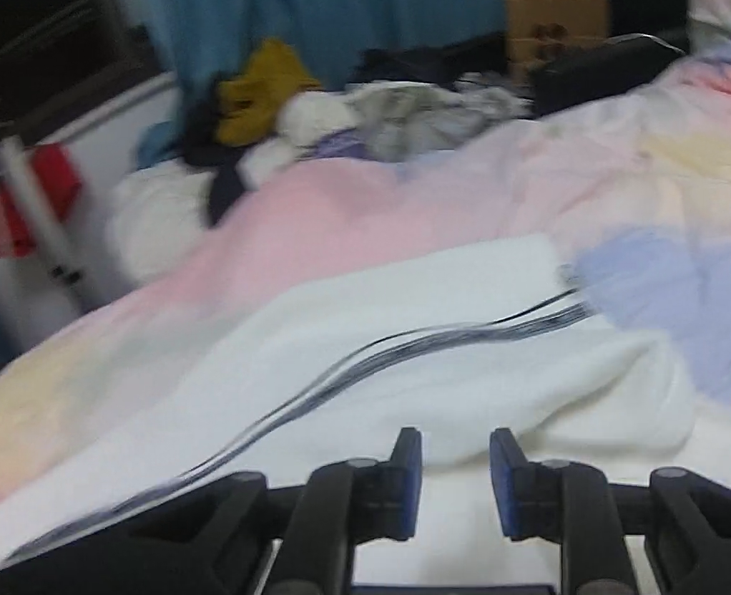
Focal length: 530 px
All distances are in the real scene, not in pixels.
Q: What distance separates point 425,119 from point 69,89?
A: Estimated: 122.7 cm.
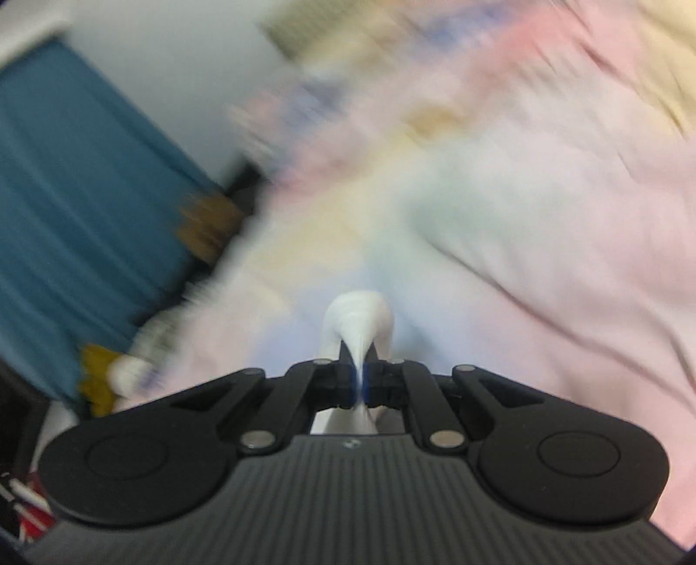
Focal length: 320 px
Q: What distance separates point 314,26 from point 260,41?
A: Estimated: 38.8 cm.
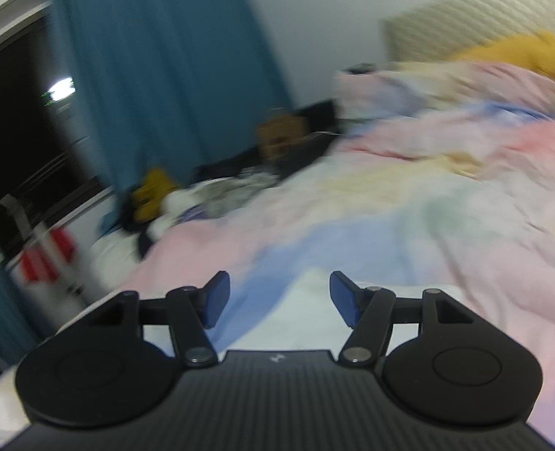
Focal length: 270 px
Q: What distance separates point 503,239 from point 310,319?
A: Estimated: 29.2 cm.
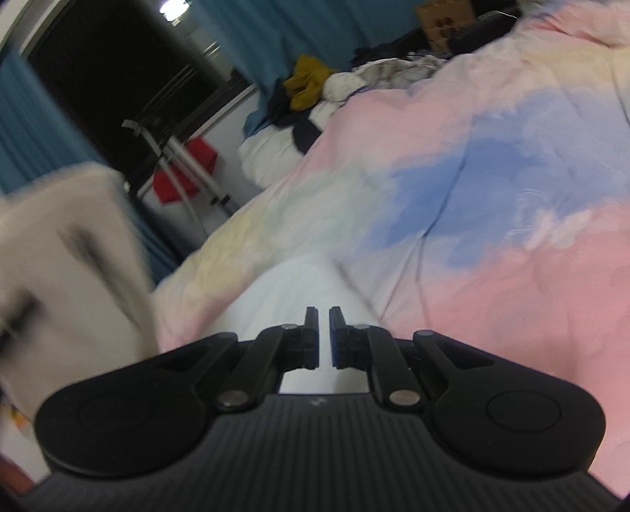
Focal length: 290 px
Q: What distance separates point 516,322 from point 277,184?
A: Estimated: 54.6 cm.
